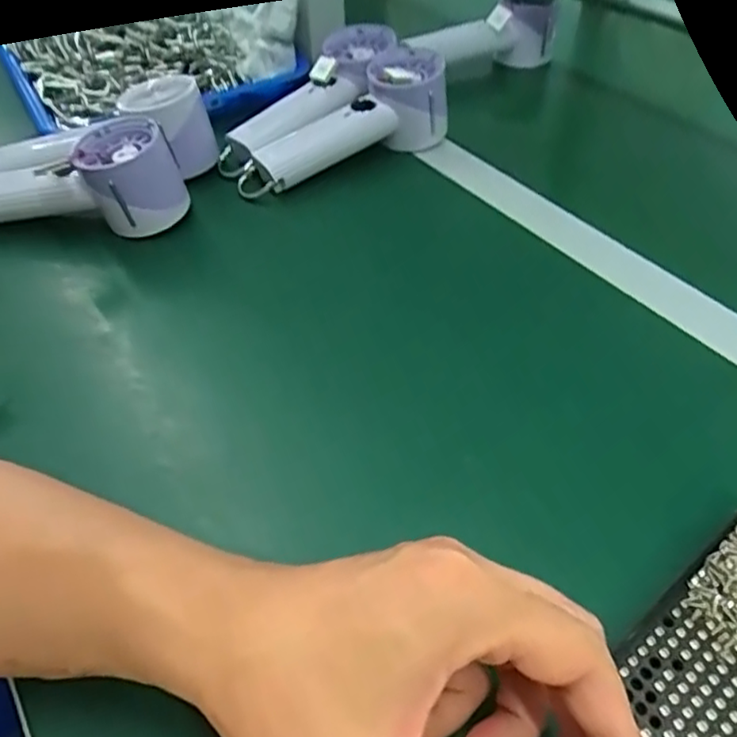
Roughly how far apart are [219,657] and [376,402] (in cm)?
44.9

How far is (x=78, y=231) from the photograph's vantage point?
46.8 centimetres

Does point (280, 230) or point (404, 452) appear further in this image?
point (404, 452)

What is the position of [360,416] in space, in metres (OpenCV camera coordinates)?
(-0.008, 0.048, 0.629)

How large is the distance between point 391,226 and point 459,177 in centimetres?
7.7

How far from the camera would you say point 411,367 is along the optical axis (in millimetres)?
611

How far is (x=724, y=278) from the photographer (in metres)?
1.143

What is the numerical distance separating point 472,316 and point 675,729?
417 mm

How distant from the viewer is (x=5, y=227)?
1.508 ft

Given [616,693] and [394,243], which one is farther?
[394,243]

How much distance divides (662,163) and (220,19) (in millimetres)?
772

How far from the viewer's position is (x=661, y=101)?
0.961 metres

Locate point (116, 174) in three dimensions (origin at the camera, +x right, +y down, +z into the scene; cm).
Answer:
(-16.3, -12.5, 40.5)

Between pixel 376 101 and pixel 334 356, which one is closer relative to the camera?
pixel 376 101

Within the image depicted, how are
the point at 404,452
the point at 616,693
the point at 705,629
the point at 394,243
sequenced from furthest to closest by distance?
the point at 404,452 > the point at 394,243 > the point at 705,629 > the point at 616,693

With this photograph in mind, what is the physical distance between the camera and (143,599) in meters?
0.197

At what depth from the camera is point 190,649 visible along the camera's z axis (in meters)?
0.191

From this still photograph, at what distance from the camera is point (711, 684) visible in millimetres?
242

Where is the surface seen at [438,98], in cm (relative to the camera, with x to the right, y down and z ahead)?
(5.7, -21.8, 50.7)

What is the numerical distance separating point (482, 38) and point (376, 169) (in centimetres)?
21.4

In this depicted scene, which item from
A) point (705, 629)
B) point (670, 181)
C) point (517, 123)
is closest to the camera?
point (705, 629)

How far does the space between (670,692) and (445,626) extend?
0.125m

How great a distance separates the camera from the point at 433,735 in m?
0.226
